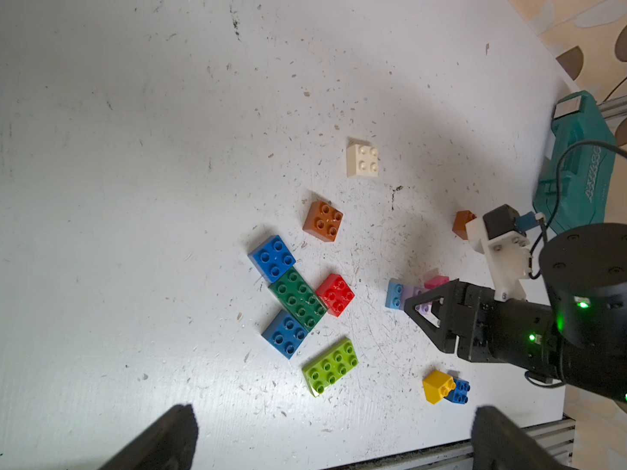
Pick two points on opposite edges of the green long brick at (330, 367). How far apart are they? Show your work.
Real size ≈ 6.2 cm
Endpoints: (308, 384), (354, 349)
Apparent size = √((354 - 308)² + (384 - 349)²) = 58 px
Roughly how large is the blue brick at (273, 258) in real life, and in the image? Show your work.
Real size ≈ 3.2 cm
Endpoints: (259, 269), (287, 248)
Apparent size = √((287 - 259)² + (269 - 248)²) = 35 px
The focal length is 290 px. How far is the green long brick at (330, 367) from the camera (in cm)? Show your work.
Distance from the camera = focal length · real size / apparent size = 290 · 6.2 / 58 = 31.0 cm
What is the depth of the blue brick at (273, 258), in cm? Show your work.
Distance from the camera = focal length · real size / apparent size = 290 · 3.2 / 35 = 26.5 cm
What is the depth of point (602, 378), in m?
0.205
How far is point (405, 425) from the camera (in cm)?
39.4
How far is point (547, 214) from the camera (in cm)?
54.3
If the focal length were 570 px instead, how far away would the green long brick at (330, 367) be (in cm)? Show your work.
Distance from the camera = focal length · real size / apparent size = 570 · 6.2 / 58 = 60.9 cm
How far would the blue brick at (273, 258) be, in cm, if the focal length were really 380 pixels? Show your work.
Distance from the camera = focal length · real size / apparent size = 380 · 3.2 / 35 = 34.7 cm
